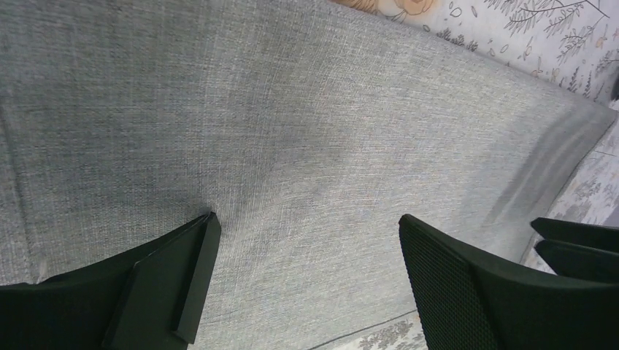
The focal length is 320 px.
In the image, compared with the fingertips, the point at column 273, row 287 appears lower.
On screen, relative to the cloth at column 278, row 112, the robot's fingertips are lower.
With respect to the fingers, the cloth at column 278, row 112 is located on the left.
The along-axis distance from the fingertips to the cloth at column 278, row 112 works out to 3 cm.
